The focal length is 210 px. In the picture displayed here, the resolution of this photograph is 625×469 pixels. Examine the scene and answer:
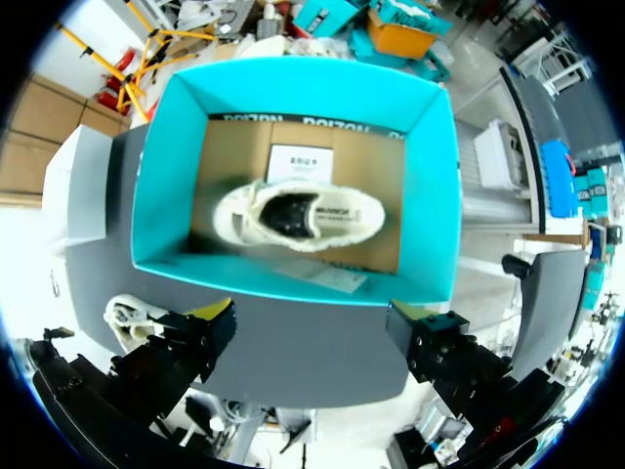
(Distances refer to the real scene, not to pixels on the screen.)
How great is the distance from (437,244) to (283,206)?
0.212 meters

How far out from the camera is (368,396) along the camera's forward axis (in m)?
0.350

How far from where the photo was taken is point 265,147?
1.113 feet

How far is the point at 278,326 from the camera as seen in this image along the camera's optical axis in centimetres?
34.7

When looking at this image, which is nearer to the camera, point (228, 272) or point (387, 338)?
point (228, 272)

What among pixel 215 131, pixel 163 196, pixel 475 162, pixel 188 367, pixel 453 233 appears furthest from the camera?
pixel 475 162

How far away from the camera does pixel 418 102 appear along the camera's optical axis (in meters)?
0.229

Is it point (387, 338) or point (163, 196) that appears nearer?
point (163, 196)

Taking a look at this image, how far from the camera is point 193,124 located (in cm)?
28.6

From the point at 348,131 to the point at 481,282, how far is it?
140.6 cm

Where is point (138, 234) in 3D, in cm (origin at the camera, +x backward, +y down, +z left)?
(-19.9, 0.4, 22.6)

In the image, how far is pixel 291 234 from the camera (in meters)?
0.268

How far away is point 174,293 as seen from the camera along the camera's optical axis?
1.135 feet

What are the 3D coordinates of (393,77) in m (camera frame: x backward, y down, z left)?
(-0.198, -0.198, -0.105)

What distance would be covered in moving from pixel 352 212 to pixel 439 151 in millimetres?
160

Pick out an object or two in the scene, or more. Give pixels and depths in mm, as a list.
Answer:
- box (294,217): 265 mm

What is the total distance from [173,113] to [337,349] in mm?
493

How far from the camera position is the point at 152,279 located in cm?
34.6
